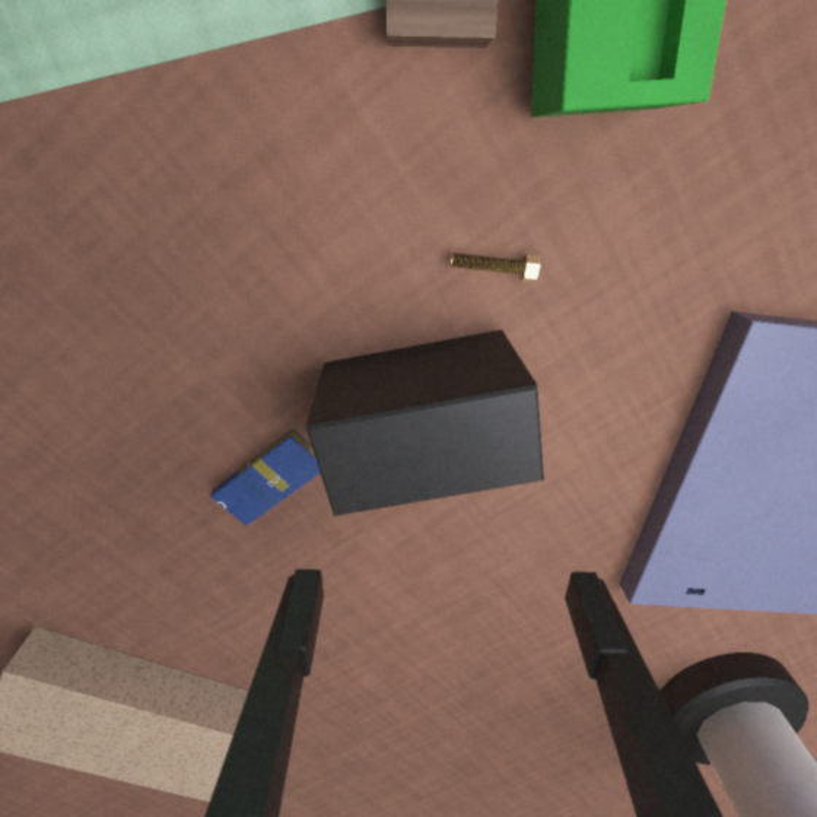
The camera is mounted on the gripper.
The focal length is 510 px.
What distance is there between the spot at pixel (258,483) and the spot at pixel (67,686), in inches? about 6.4 inches
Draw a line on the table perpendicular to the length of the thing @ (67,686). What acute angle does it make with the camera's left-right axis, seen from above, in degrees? about 56°
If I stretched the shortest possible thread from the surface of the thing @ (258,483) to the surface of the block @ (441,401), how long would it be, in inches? about 0.6 inches
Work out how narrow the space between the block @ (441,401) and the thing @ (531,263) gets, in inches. about 0.9 inches
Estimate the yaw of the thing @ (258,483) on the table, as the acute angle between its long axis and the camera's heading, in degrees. about 56°
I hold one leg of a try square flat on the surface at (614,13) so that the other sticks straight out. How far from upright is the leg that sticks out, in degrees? about 0°
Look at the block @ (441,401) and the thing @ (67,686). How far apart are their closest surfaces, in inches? about 7.6 inches
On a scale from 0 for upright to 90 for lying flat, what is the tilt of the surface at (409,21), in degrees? about 90°
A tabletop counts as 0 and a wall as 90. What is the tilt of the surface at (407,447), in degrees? about 0°
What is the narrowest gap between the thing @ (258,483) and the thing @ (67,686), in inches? about 5.0 inches
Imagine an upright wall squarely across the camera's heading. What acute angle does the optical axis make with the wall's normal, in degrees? about 63°
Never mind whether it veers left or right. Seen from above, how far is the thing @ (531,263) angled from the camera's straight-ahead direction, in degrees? about 79°
